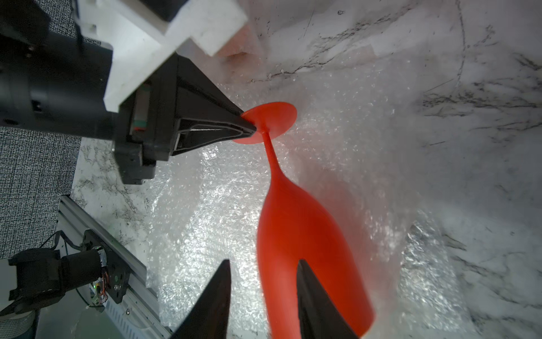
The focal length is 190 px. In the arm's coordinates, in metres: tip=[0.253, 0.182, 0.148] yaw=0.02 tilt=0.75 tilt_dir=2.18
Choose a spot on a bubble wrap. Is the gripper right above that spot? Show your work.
Bubble wrap: at (343, 151)
Where the gripper would land: (290, 252)
Offset right in the picture ≈ 0.028 m
Offset up in the picture ≈ 0.080 m
Picture right, in the arm's axes = (cos(yaw), sin(yaw)) = (cos(0.02), sin(0.02)) = (1.000, 0.020)
Picture up, in the arm's axes = (-sin(yaw), cos(yaw)) = (-0.020, 1.000)
Move = offset right × picture right + offset up × picture up = 0.028 × (1.000, 0.020) + 0.080 × (-0.020, 1.000) = (0.026, 0.081) m
New position = tip + move = (0.253, 0.182) + (0.026, 0.081) = (0.279, 0.263) m
Distance to move = √(0.026² + 0.081²) = 0.085 m
Lined up (within 0.02 m)? 0.085 ≥ 0.02, so no
